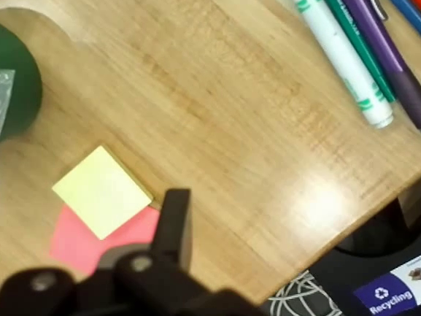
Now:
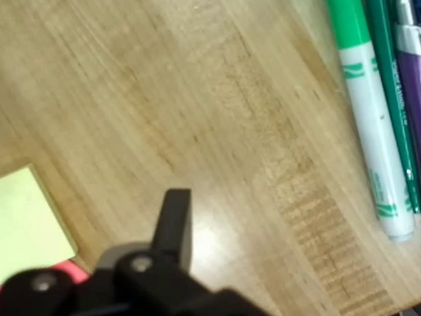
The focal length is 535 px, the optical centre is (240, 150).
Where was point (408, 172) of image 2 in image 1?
[373, 70]
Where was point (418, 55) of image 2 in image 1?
out of view
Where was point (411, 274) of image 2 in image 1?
[407, 152]
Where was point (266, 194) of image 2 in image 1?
[274, 119]
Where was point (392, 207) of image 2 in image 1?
[367, 101]
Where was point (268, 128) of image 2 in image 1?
[258, 69]
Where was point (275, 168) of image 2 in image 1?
[274, 98]
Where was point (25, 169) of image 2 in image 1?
[100, 148]
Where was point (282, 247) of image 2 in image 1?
[298, 158]
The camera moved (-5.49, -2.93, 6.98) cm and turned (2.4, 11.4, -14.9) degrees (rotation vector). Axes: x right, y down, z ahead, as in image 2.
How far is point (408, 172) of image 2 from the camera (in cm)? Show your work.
Same point in image 1: (373, 70)
Lens distortion: small
Corrected for the turn = (373, 70) rotated by (-2.4, -11.4, 14.9) degrees = (277, 117)
Shift in x = 277 - 408 = -131 px
Pixels from centre = 277 - 240 = 37 px
Depth = (focal length * move right - pixels from centre * move ahead) / shift = (535 * (-5.49) - 37 * 6.98) / (-131) = (-2937.15 - 258.26) / (-131) = -3195.41 / (-131) = 24.4 cm
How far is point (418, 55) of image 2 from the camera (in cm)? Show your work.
Same point in image 1: out of view, so can't triangulate
Depth by eye: about 22.5 cm
